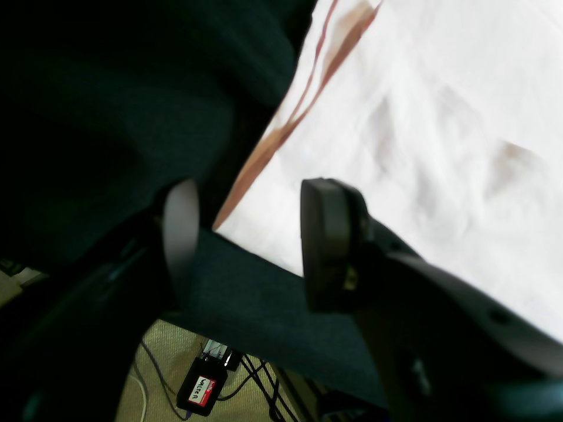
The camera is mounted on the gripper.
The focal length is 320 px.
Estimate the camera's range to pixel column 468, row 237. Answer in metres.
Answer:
0.219 m.
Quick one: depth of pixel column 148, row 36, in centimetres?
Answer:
15.0 cm.
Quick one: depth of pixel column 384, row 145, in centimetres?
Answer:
19.4 cm.
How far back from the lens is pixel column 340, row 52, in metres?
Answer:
0.179 m.
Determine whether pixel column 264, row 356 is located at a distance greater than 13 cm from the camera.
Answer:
Yes.
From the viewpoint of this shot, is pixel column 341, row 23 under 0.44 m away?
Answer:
Yes.
